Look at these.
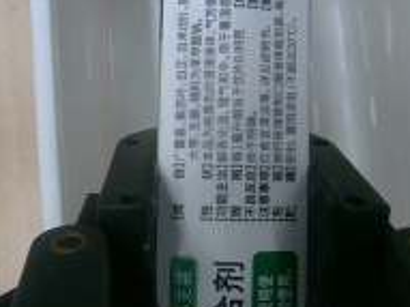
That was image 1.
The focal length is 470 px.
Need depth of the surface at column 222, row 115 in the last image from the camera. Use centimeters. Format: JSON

{"result_cm": 9.1}

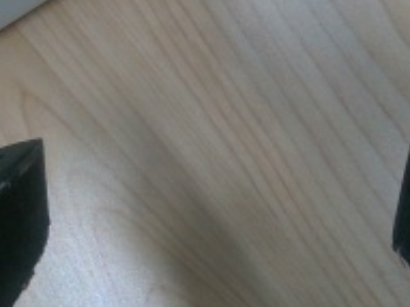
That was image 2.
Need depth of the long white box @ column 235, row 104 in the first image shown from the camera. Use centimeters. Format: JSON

{"result_cm": 9.1}

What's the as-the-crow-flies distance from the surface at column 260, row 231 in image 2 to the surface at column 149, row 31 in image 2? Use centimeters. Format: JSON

{"result_cm": 7.4}

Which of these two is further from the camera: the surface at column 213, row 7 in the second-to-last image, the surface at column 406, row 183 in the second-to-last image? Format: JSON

{"result": "surface at column 406, row 183 in the second-to-last image"}

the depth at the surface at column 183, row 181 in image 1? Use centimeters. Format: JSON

{"result_cm": 8.9}

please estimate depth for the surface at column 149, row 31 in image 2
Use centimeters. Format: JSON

{"result_cm": 15.4}

